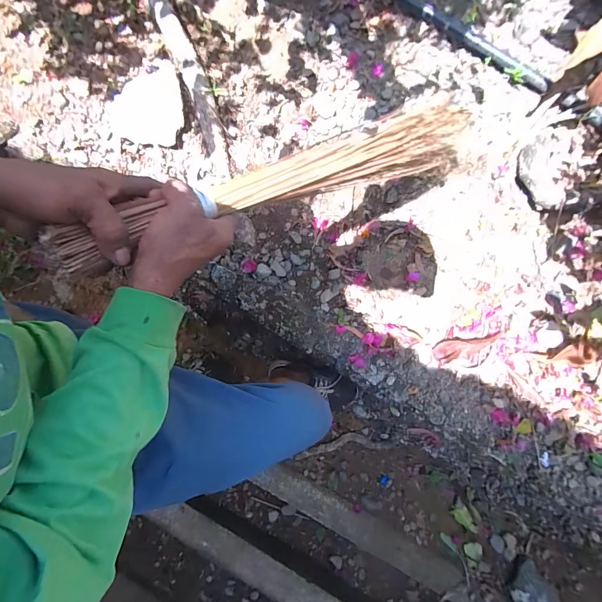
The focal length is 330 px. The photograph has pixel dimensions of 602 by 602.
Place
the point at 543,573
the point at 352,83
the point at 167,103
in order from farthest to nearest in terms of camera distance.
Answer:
1. the point at 543,573
2. the point at 352,83
3. the point at 167,103

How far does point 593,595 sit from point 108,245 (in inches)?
72.95

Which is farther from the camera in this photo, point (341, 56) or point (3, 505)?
point (341, 56)

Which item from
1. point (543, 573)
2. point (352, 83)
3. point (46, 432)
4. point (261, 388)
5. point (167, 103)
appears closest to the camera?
point (46, 432)

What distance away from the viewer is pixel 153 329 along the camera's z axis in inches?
11.45

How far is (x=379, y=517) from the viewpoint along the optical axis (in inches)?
48.72

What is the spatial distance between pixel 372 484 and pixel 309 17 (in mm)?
1491

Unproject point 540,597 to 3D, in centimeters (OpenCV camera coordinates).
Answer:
(79.2, 97.8, 108.9)

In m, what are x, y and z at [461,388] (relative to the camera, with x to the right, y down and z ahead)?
(0.399, 0.217, 0.823)

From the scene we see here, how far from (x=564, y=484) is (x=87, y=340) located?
106.0cm

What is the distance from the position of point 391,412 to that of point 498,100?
2.938ft

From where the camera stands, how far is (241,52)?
0.833 meters

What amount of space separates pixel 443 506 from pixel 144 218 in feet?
4.691

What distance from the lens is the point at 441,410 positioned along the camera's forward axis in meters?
0.811

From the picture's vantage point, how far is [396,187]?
860mm

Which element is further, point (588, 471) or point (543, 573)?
point (543, 573)

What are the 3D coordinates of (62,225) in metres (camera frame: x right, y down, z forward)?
(-0.196, -0.062, 0.271)

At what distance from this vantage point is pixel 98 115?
80.6 cm

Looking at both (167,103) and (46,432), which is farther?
(167,103)

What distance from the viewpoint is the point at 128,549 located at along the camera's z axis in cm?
122.3

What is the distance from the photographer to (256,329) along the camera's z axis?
962mm

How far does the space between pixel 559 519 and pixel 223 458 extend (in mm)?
1120

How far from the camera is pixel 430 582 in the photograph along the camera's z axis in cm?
118.9
